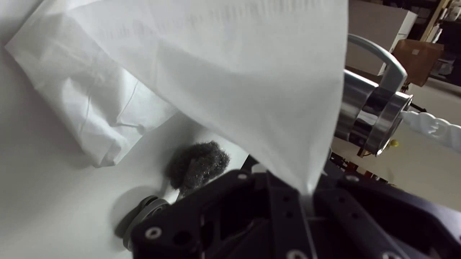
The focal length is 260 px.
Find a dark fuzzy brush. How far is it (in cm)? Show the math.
Location: (200, 164)
Endpoints: (170, 183), (220, 150)
Apparent size = √((220 - 170)² + (183 - 150)²) = 60 px
True size ≈ 9.4 cm
Distance = focal length × true size / apparent size = 260 × 9.4 / 60 = 40.7 cm
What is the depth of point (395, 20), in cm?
212.1
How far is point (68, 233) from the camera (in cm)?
31.7
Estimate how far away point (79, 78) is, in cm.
23.7
